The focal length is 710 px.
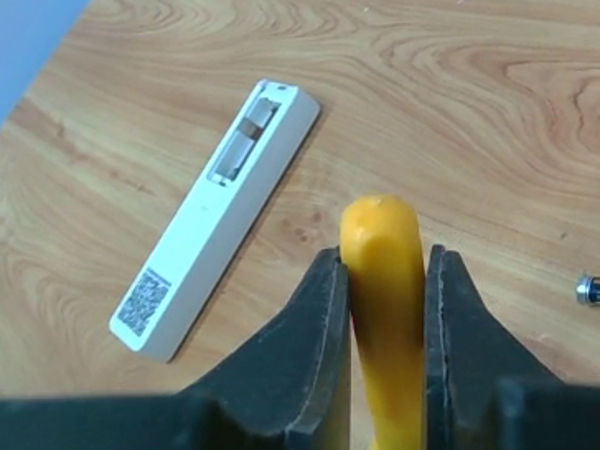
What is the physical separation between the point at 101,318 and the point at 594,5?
0.300m

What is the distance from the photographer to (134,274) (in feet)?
1.339

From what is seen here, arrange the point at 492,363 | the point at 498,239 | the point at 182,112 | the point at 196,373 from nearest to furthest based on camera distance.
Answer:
the point at 492,363 → the point at 498,239 → the point at 196,373 → the point at 182,112

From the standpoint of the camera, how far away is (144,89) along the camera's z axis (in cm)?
50.3

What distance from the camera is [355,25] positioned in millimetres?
381

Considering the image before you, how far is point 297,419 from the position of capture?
0.071m

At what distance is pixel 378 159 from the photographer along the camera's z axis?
323mm

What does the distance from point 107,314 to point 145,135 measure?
0.125m

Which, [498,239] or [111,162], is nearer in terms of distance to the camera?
[498,239]

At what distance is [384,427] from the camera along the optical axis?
149mm

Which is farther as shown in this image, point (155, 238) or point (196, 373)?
point (155, 238)

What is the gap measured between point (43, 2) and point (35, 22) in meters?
0.020

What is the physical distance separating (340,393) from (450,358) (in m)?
0.018

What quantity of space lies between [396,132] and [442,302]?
0.222 m

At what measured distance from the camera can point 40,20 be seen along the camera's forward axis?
26.50 inches

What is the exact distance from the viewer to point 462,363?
8.6 cm

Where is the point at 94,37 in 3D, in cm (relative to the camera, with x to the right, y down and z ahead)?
(-16.8, -15.6, 60.2)

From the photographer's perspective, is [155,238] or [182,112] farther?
[182,112]

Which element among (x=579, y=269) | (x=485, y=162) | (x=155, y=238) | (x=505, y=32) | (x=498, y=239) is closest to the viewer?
(x=579, y=269)

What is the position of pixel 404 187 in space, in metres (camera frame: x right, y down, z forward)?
(0.046, -0.017, 0.305)

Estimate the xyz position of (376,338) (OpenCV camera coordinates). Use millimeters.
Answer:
(15, 22, 136)

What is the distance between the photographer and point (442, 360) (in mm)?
88

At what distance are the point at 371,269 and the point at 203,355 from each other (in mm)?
225
